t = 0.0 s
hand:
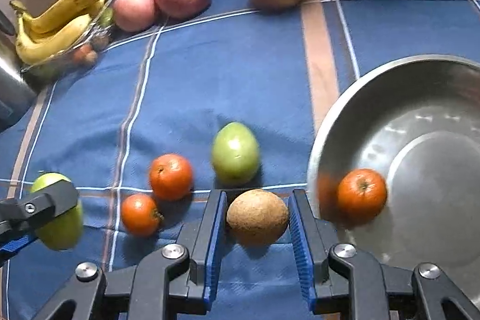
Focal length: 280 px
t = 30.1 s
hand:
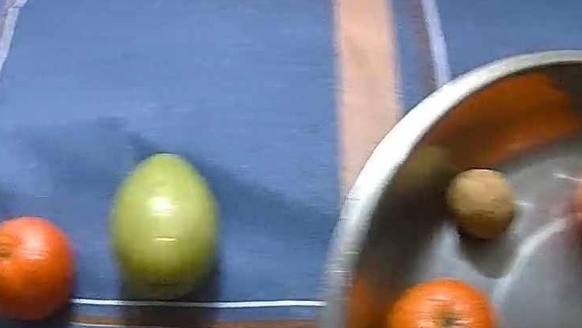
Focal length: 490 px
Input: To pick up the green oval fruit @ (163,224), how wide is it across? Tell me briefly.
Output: I'd put it at 3.8 centimeters.
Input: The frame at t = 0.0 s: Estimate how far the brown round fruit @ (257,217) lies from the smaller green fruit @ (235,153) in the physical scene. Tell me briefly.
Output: Around 10.7 centimeters.
